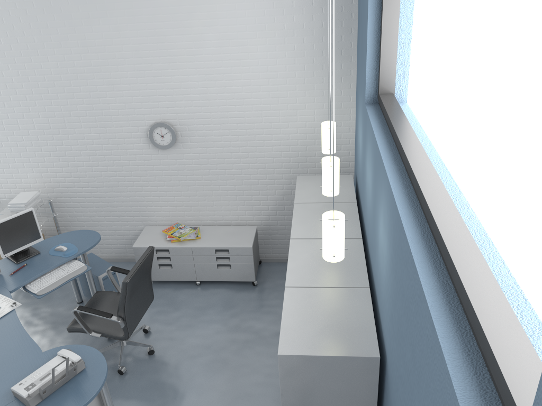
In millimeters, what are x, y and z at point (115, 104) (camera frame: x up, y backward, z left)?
(963, -4581, 1521)

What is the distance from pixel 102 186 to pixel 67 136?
0.62 metres

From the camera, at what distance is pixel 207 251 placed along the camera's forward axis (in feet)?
15.4

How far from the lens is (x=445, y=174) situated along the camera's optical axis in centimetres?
226

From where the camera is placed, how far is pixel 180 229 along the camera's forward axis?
4.90m

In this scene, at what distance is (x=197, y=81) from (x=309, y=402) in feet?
9.93

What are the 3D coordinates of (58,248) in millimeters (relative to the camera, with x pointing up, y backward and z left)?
(-412, -4221, 1911)

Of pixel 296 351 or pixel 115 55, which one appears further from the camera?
pixel 115 55

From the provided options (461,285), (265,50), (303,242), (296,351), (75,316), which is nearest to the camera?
(461,285)

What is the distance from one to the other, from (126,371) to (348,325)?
222 centimetres

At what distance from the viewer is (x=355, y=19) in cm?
403

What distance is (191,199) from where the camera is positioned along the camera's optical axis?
4.98 metres

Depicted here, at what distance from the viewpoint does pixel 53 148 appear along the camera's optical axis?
15.9 feet

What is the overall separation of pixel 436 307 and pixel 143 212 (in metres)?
4.16

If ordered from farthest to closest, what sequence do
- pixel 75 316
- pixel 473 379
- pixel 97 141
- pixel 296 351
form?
1. pixel 97 141
2. pixel 75 316
3. pixel 296 351
4. pixel 473 379

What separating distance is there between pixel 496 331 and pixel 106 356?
3.66 metres

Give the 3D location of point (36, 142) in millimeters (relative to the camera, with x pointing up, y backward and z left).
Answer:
(621, -4849, 2425)

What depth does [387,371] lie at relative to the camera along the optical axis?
7.79 feet

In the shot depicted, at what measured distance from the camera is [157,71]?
4393 mm

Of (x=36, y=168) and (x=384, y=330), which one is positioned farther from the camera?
(x=36, y=168)

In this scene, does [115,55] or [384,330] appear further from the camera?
[115,55]

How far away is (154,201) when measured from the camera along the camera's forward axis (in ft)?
16.5

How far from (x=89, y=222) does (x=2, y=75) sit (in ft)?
5.61
